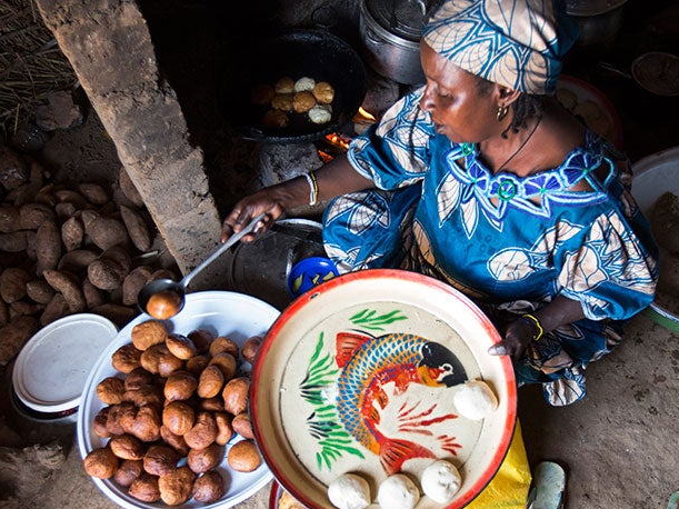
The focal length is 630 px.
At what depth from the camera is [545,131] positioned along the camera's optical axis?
165 cm

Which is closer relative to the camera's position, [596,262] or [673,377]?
[596,262]

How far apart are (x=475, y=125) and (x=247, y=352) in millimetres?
1303

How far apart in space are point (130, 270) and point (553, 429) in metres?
1.98

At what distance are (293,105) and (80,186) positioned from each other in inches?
43.3

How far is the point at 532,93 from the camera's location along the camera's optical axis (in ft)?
4.83

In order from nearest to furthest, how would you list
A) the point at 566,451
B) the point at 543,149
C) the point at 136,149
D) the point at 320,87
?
the point at 543,149
the point at 136,149
the point at 566,451
the point at 320,87

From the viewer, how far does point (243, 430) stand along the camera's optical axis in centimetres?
226

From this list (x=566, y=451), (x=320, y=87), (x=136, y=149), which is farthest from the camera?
(x=320, y=87)

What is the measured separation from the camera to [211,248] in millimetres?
2711

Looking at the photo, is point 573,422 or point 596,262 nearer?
point 596,262

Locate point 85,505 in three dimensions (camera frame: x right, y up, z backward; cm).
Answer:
(-99, -98, -245)

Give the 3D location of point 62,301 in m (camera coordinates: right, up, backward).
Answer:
(-1.21, -0.21, -2.80)

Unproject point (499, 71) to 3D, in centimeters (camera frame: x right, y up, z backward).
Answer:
(36, 41, -140)

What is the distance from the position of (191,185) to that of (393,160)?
0.78 meters

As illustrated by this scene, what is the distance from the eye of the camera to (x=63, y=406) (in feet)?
8.32

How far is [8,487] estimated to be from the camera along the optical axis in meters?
2.46

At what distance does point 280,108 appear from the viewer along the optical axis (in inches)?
118

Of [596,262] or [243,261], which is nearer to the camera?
[596,262]

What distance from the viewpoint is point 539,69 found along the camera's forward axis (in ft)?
4.61

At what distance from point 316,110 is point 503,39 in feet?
5.51

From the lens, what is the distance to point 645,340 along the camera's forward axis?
110 inches

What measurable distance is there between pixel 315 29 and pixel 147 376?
1.88m
